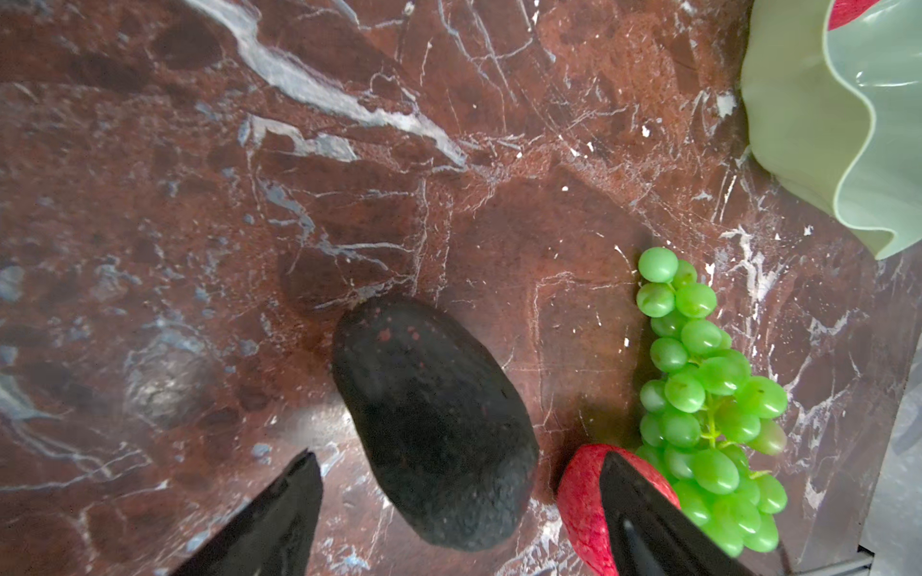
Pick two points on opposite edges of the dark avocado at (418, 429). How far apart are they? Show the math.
Physical size: about 4.9 cm
Opposite edges: (367, 455), (511, 383)
Size in the image = sqrt((511 - 367)^2 + (455 - 383)^2) = 161 px
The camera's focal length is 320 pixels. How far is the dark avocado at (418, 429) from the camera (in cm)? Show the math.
Depth = focal length * physical size / size in the image = 320 * 4.9 / 161 = 9.7 cm
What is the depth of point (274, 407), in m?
0.121
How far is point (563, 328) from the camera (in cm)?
17.5
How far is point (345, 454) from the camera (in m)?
0.134
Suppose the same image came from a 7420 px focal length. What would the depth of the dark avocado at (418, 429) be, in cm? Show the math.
Depth = focal length * physical size / size in the image = 7420 * 4.9 / 161 = 225.8 cm
